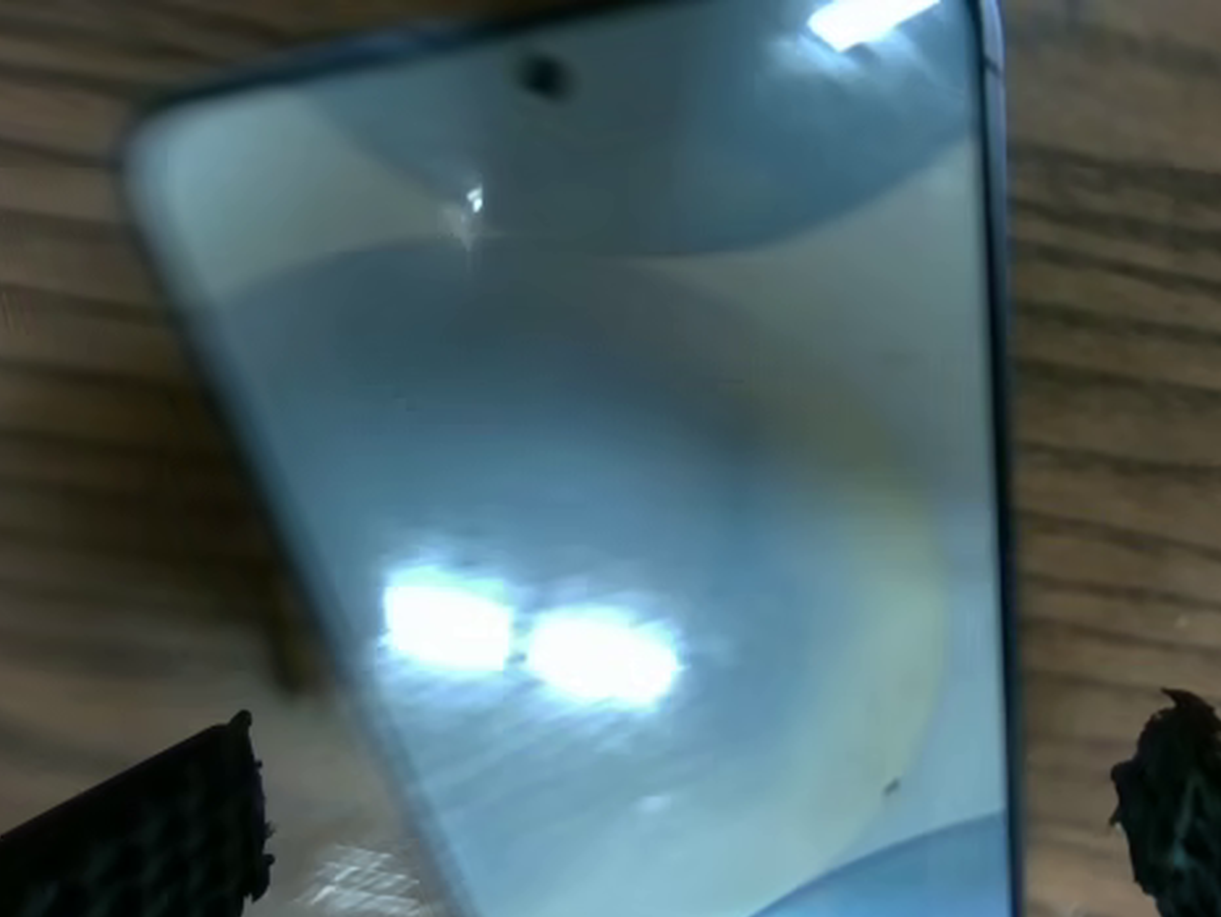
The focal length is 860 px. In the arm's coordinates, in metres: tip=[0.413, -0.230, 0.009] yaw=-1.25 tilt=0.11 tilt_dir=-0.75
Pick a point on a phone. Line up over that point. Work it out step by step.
Phone: at (575, 250)
Going straight down, the gripper lands at: (656, 710)
Gap right in the picture: about -0.008 m
Gap up in the picture: about 0.056 m
Picture right, in the arm's axes = (cos(yaw), sin(yaw)) = (cos(-1.25), sin(-1.25)) = (0.315, -0.949)
Picture up, in the arm's axes = (-sin(yaw), cos(yaw)) = (0.949, 0.315)
Move = gap right * picture right + gap up * picture up = -0.008 * (0.315, -0.949) + 0.056 * (0.949, 0.315) = (0.051, 0.025) m
Target = tip + move = (0.413, -0.230) + (0.051, 0.025) = (0.464, -0.205) m
Length of the move = sqrt(0.051^2 + 0.025^2) = 0.057 m
Already lined up (within 0.02 m)? 0.057 >= 0.02, so no
